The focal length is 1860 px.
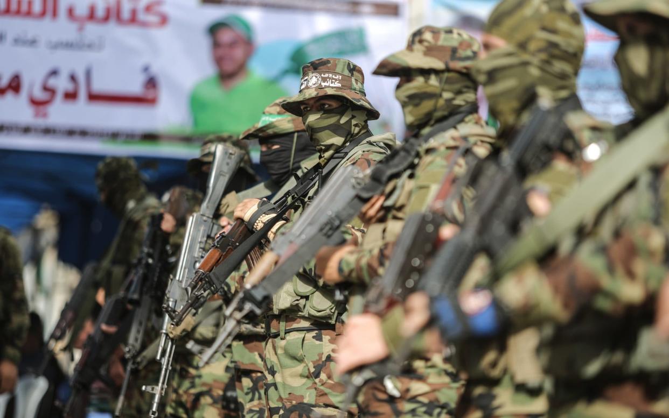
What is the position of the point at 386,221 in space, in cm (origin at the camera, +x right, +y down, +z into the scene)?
(19, 5, 695)

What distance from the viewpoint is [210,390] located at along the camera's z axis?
41.6 ft

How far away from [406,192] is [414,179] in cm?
15

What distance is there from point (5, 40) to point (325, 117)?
31.1 ft

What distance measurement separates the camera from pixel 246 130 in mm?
12117

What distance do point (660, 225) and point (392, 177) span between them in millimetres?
2367

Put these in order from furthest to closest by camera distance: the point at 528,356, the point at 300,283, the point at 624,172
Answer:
the point at 300,283 → the point at 528,356 → the point at 624,172

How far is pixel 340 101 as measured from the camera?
30.2ft

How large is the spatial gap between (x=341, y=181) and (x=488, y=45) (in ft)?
4.68

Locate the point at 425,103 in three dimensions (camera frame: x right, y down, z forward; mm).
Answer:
(331, -387, 6789)

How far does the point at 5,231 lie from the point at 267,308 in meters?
5.50

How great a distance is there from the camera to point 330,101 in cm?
919

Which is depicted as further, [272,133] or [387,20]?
[387,20]

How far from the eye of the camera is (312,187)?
30.8 feet

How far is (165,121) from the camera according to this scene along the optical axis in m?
18.0

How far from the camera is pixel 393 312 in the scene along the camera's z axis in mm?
5270

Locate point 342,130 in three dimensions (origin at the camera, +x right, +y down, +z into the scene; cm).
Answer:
(4, -39, 921)

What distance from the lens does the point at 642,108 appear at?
16.8 feet

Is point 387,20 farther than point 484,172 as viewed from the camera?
Yes

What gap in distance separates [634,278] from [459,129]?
87.4 inches

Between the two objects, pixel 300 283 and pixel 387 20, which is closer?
pixel 300 283

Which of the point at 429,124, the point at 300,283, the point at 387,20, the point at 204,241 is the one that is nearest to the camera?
the point at 429,124

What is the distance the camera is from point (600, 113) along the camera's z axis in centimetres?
1973
